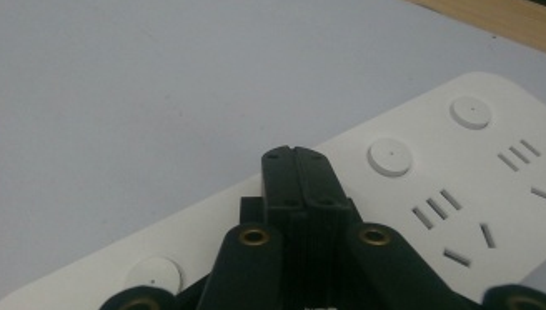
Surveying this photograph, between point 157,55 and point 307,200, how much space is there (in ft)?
0.477

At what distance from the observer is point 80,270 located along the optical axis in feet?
0.303

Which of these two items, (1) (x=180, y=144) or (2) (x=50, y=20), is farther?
(2) (x=50, y=20)

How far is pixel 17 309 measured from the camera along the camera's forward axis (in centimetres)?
8.5

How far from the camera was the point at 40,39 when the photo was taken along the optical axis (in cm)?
18.8

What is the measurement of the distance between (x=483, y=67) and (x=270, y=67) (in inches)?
4.66

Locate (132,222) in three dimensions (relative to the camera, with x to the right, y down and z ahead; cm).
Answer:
(-5.4, 2.6, 13.4)

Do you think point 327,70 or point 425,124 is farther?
point 327,70

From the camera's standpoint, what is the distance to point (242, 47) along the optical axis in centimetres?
19.8

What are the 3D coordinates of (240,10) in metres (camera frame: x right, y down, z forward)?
(-0.020, -0.086, 0.216)

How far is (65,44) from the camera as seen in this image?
0.187 metres

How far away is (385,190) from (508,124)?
6.0 centimetres

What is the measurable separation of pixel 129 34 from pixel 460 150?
172 millimetres

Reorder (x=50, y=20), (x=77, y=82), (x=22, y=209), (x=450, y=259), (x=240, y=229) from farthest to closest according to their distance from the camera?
(x=50, y=20) > (x=77, y=82) > (x=22, y=209) > (x=450, y=259) > (x=240, y=229)

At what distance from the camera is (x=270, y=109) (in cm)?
17.5

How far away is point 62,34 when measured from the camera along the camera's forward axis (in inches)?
7.53

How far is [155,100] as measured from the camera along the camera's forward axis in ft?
0.558

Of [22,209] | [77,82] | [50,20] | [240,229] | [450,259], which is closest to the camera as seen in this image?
[240,229]

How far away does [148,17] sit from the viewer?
20.5 cm

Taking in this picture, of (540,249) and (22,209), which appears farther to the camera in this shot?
(22,209)

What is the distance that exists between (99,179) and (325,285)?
107 millimetres

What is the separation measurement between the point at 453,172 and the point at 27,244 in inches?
5.97

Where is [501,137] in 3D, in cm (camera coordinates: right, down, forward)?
(8.2, -0.6, 13.4)
